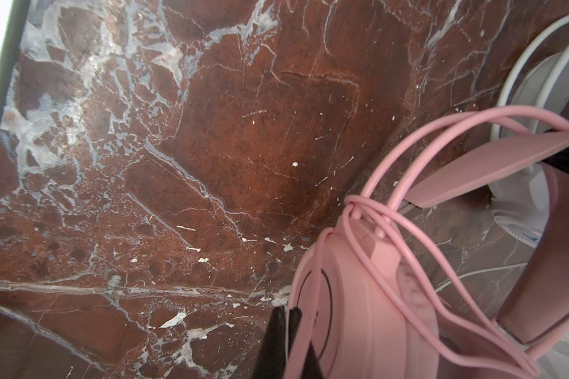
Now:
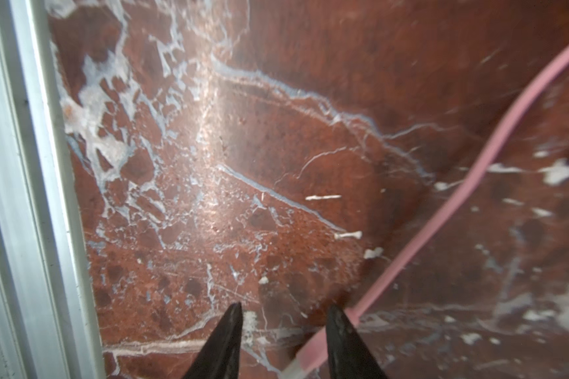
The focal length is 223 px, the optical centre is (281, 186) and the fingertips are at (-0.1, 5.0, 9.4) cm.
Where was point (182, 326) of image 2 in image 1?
[58, 276]
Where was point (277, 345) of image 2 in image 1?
[129, 296]
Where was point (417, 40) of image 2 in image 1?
[253, 179]
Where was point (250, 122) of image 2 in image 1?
[157, 179]
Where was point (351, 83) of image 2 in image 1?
[219, 184]
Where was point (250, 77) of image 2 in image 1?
[166, 159]
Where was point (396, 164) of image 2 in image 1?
[227, 224]
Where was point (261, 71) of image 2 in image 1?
[174, 158]
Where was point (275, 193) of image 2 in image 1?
[159, 218]
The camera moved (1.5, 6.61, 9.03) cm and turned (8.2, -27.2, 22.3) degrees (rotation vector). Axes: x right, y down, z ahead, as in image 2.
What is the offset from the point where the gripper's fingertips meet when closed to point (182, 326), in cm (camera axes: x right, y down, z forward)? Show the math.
Match in image 1: (58, 276)
Lens distortion: small
Without the rotation = (58, 276) rotated by (-8.2, 27.2, -22.3) degrees = (242, 336)
Disparity in x = 242 - 182 = 60 px
Pixels from centre = 242 - 281 = -39 px
Depth = (focal length * move right - pixels from centre * move ahead) / disparity = (223 * 1.5 - (-39) * 9.03) / 60 = (334.5 - (-352.17)) / 60 = 686.67 / 60 = 11.4 cm
Right of the camera: about -5.0 cm
Down from the camera: about 6.7 cm
Offset = (right, down, depth) - fingertips = (-5.0, 6.7, 11.4) - (-0.1, 5.0, 9.4) = (-4.9, 1.7, 2.0) cm
Is that point where the fingertips would close? no
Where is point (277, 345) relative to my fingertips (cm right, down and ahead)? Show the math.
Match in image 1: (129, 296)
Lens distortion: small, but non-square pixels can throw off triangulation
Depth: about 12.2 cm
Right of the camera: about -0.2 cm
Down from the camera: about 8.1 cm
Offset = (right, down, depth) - fingertips = (-0.2, 8.1, 12.2) - (-0.1, 5.0, 9.4) = (-0.1, 3.1, 2.8) cm
Is that point where the fingertips would close? no
